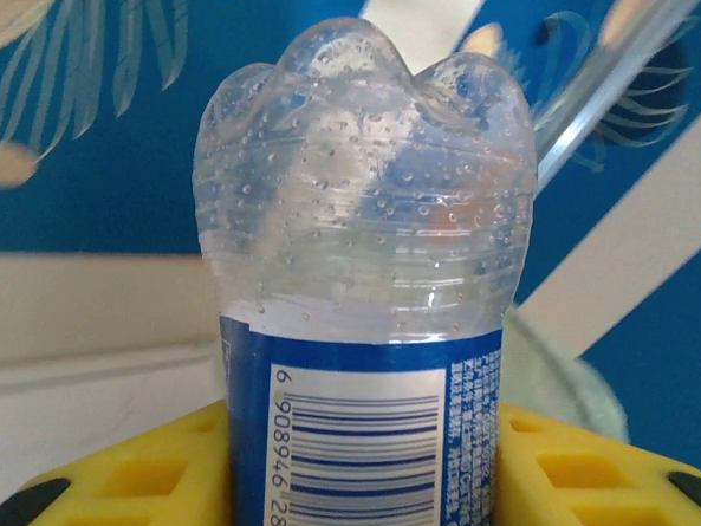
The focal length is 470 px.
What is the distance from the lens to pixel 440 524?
0.066 m

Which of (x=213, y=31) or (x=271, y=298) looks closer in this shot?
(x=271, y=298)

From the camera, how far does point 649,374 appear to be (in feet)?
1.938

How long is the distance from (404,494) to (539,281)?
693 millimetres

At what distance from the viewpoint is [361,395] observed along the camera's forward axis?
6.2 centimetres

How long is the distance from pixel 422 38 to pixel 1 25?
0.330 meters

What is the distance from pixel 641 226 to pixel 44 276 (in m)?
0.684

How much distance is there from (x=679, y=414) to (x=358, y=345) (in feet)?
2.200

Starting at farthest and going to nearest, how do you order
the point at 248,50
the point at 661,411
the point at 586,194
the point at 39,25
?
the point at 586,194 → the point at 661,411 → the point at 248,50 → the point at 39,25

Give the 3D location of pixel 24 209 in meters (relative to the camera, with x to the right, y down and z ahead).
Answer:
(-0.256, -0.042, 0.366)

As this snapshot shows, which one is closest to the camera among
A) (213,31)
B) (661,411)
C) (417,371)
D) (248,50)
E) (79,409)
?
(417,371)

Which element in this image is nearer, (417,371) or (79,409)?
(417,371)

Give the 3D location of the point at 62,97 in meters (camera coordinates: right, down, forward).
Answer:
(-0.201, -0.115, 0.322)

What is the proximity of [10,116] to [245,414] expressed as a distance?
1.154 ft

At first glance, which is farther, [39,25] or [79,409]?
[79,409]

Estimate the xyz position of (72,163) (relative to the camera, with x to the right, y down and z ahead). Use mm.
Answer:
(-215, -77, 359)

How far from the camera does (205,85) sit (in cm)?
36.7

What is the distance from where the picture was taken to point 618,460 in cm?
6.6

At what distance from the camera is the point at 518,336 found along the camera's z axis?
395mm

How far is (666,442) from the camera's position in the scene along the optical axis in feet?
1.888

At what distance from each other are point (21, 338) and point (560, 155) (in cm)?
69.9

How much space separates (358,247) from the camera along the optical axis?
69 mm

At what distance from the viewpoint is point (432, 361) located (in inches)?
2.55
